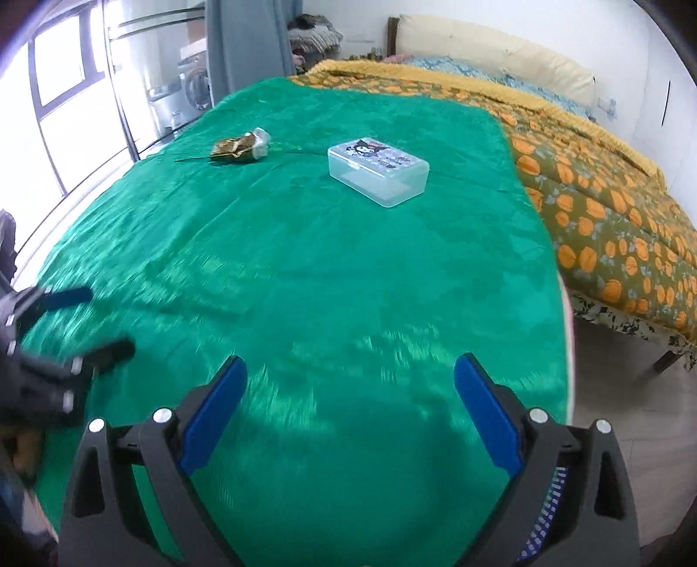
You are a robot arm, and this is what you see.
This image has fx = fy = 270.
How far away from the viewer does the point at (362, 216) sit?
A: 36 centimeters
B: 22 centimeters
B
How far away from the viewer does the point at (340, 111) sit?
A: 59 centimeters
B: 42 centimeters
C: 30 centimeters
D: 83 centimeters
B
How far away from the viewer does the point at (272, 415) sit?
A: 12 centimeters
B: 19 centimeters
A
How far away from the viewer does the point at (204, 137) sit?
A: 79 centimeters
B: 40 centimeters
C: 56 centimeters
B
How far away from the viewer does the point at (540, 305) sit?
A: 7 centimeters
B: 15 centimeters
B
